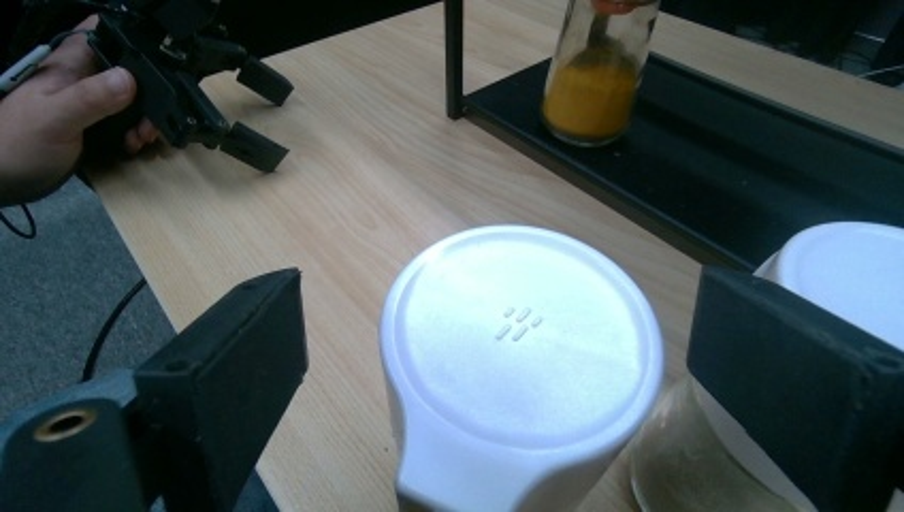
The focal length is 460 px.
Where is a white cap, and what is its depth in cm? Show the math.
Location: (523, 342)
Endpoints: (384, 368), (662, 368)
Size in pixels = 662 - 384 = 278 px
Real size ≈ 5.5 cm
Depth = focal length × real size / size in pixels = 460 × 5.5 / 278 = 9.1 cm
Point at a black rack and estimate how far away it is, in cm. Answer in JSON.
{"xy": [730, 171], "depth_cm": 32.1}
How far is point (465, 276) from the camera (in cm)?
10.6
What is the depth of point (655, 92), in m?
0.39
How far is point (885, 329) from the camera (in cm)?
9.7
